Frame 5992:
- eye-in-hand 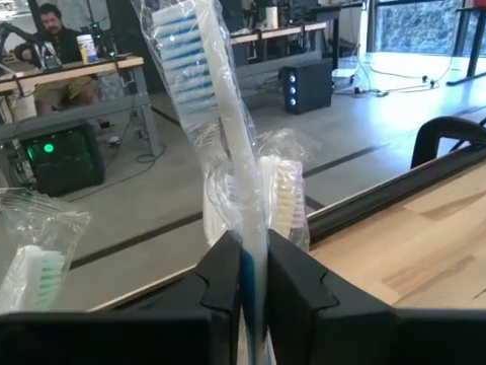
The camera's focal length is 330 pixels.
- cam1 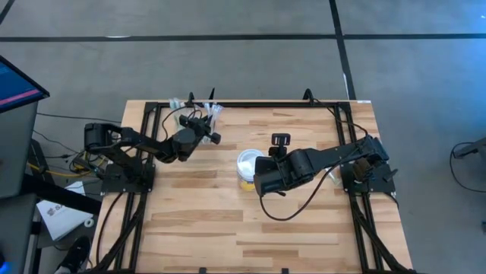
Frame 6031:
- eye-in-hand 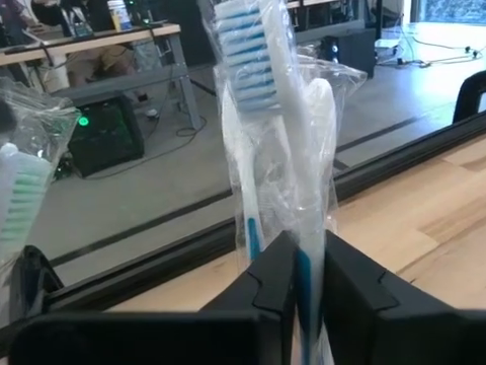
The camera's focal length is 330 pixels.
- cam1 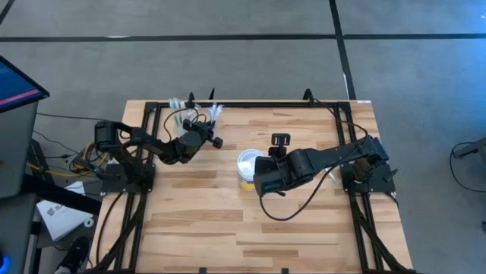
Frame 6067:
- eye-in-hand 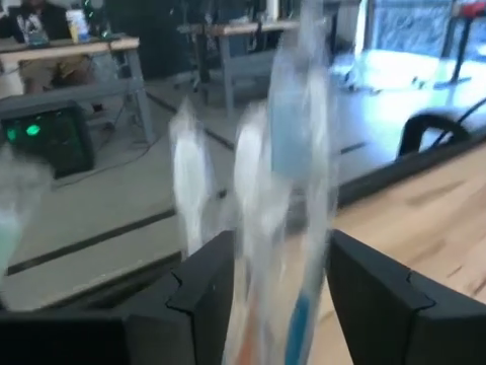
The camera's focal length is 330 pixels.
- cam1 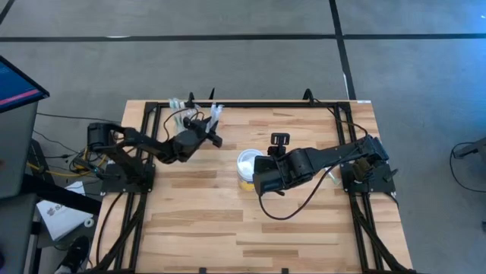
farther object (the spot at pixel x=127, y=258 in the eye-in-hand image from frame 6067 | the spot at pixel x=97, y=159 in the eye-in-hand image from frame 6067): The spot at pixel x=97, y=159 in the eye-in-hand image from frame 6067.
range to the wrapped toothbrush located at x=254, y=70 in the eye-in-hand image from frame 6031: 9 cm.
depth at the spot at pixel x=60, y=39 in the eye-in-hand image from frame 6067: 255 cm.
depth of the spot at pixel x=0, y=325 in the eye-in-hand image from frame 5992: 3 cm.
